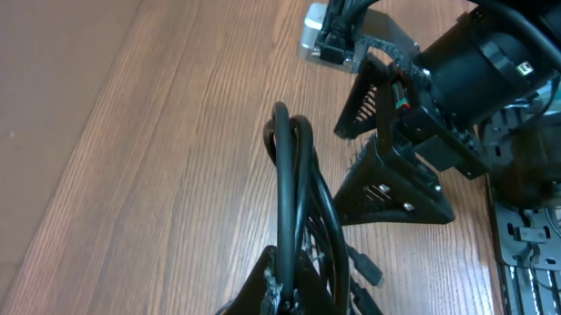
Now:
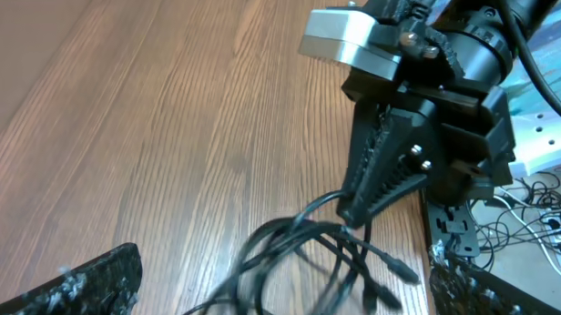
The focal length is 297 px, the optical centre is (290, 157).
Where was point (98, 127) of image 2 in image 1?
[151, 134]
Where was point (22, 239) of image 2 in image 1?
[97, 242]
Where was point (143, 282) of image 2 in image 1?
[196, 284]
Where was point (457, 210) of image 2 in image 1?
[536, 214]
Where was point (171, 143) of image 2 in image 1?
[215, 146]
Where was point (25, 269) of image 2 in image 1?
[101, 267]
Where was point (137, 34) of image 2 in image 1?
[180, 36]
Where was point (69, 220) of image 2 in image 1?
[132, 224]
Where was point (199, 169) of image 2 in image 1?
[243, 172]
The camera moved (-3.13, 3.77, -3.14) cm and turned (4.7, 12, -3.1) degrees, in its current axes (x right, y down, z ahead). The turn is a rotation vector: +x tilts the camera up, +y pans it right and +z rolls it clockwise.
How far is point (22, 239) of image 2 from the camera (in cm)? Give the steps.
Match in image 1: (97, 242)
Lens distortion: small
Without the rotation = (97, 242) rotated by (-4.7, -12, 3.1) degrees = (-22, 273)
Disparity in x = -22 - 22 = -44 px
Pixels from centre = -22 - 290 = -312 px
Depth = (focal length * move right - pixels from centre * move ahead) / disparity = (297 * (-3.13) - (-312) * (-3.14)) / (-44) = (-929.61 - 979.68) / (-44) = -1909.29 / (-44) = 43.4 cm
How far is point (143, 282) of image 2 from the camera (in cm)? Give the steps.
Match in image 1: (196, 284)
Lens distortion: small
Without the rotation = (196, 284) rotated by (-4.7, -12, 3.1) degrees = (107, 321)
Disparity in y = 321 - 282 = 39 px
Pixels from centre = 321 - 157 = 164 px
Depth = (focal length * move down - pixels from centre * move ahead) / disparity = (297 * 3.77 - 164 * (-3.14)) / 39 = (1119.69 - (-514.96)) / 39 = 1634.65 / 39 = 41.9 cm
